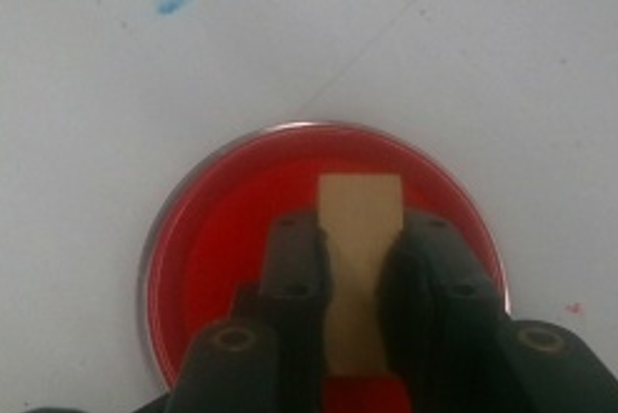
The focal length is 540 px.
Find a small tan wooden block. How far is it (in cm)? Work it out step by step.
Position in the image: (359, 201)
Endpoints: (360, 176), (360, 374)
Apparent size = 374 - 176 = 198 px
True size ≈ 3.4 cm
Depth = focal length * true size / apparent size = 540 * 3.4 / 198 = 9.3 cm
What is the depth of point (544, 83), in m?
0.15
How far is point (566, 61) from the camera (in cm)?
15.2
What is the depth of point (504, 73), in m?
0.15
